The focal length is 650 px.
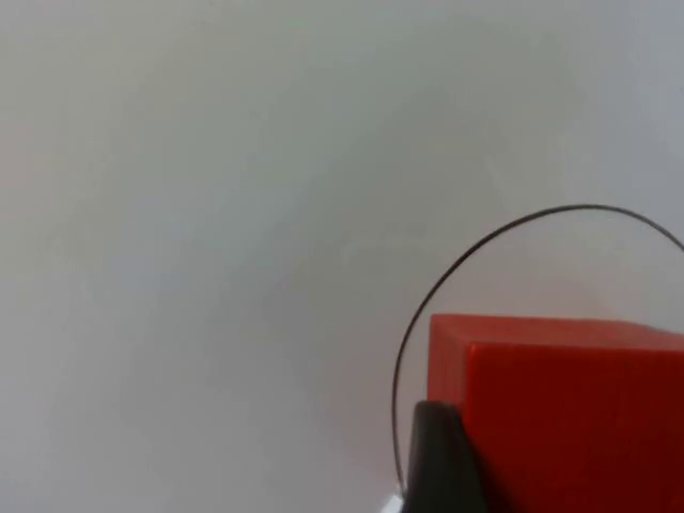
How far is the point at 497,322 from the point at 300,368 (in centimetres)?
4.9

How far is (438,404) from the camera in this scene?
11.6 centimetres

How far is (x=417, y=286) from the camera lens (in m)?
0.158

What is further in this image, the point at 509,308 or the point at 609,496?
the point at 509,308

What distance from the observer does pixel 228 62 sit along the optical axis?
0.161 m

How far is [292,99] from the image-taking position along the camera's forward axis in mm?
160

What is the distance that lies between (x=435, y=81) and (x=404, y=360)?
6.8 cm

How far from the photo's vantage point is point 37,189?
0.162m

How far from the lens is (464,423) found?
106mm

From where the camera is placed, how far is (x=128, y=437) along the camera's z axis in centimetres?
16.1

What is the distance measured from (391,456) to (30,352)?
0.092 metres

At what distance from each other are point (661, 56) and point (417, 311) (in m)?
0.085

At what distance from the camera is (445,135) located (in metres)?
0.158

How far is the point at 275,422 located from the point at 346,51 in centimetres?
9.2

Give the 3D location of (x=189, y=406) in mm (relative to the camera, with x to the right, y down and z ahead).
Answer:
(-37, 32, 160)

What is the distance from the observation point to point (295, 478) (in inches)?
6.26

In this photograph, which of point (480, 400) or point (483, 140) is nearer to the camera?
point (480, 400)

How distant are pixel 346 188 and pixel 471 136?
0.033 m

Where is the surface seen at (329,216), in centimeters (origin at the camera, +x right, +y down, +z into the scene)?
(-0.3, -1.4, 15.9)

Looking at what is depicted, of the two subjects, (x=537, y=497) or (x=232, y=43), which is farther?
(x=232, y=43)

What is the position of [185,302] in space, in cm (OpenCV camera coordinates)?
(-3.8, 0.7, 16.0)
